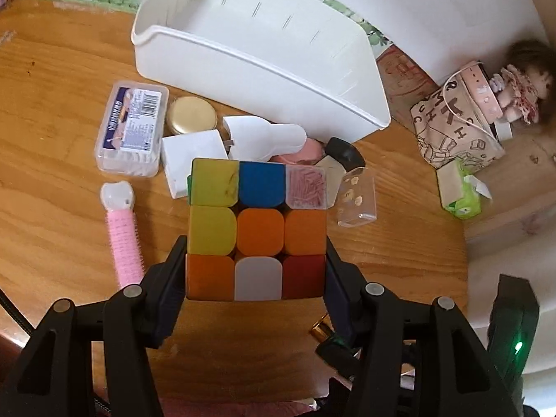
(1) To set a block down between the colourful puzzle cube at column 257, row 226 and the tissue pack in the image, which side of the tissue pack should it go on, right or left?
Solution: Left.
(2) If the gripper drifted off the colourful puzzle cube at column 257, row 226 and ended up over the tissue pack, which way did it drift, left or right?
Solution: Right.
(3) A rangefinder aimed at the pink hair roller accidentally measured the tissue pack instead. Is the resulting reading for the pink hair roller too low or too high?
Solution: Too high.
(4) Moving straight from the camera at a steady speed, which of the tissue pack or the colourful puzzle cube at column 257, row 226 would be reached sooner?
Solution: The colourful puzzle cube.
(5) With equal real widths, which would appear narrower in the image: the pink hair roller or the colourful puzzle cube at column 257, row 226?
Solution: The pink hair roller.
